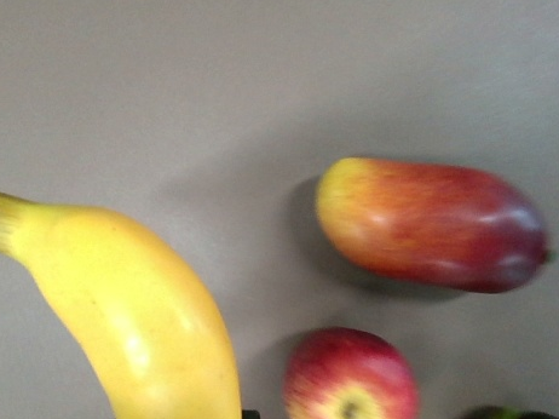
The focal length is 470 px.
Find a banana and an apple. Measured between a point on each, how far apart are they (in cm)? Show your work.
Banana: at (144, 319), depth: about 12.1 cm
Apple: at (351, 400), depth: about 23.6 cm
Offset in the image plane: about 10.1 cm
Depth offset = 23.6 - 12.1 = 11.5 cm
Straight-line distance = sqrt(offset in the image plane^2 + depth offset^2) = sqrt(10.1^2 + 11.5^2) = 15.3 cm
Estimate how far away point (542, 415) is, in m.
0.26
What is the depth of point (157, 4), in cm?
28.7
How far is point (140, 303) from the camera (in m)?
0.12
